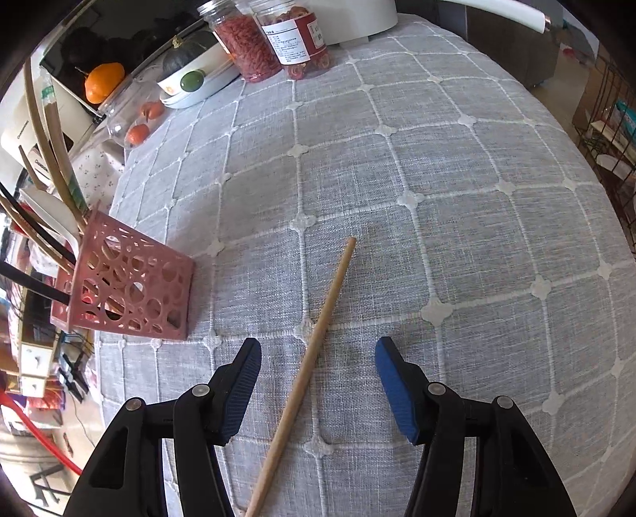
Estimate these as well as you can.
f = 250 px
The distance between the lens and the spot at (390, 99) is 16.6 cm.
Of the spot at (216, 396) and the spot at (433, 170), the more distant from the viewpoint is the spot at (433, 170).
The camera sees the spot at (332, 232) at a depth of 15.0 cm.
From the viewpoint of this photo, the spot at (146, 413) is 6.1 cm away.
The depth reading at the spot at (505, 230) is 11.5 cm.
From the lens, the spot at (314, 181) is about 16.4 cm away.
